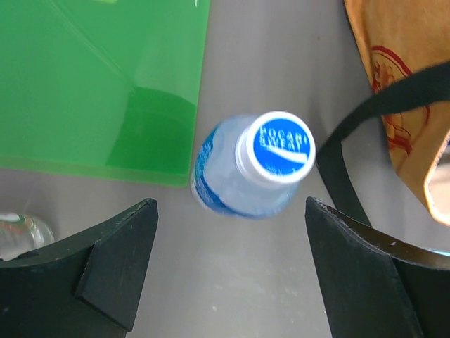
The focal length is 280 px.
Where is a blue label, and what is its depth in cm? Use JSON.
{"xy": [282, 144], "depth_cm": 11.0}
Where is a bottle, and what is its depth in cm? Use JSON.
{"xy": [254, 160], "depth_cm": 10.9}
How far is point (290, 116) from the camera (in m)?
0.11
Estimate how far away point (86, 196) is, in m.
0.29
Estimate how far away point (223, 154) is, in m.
0.14
